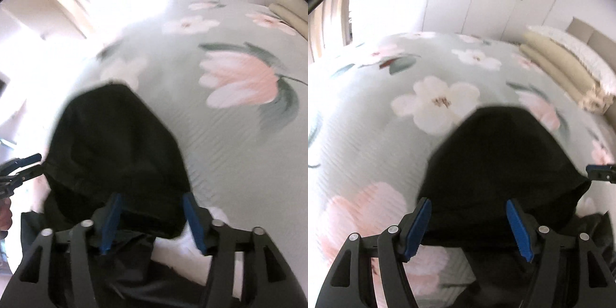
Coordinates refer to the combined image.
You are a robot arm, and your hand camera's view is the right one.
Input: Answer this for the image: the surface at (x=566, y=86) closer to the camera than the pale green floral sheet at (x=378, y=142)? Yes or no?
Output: no
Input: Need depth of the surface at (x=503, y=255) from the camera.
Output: approximately 14.9 cm
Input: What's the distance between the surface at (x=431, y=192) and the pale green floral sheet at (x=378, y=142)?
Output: approximately 12.2 cm
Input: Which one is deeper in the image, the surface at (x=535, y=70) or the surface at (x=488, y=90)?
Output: the surface at (x=535, y=70)
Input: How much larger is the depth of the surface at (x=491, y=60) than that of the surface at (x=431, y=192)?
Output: approximately 31.5 cm
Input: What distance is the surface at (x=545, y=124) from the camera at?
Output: approximately 34.1 cm
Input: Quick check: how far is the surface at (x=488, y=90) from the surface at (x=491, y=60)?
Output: approximately 25.5 cm
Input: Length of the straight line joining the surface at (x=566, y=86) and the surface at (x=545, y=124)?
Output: approximately 46.5 cm
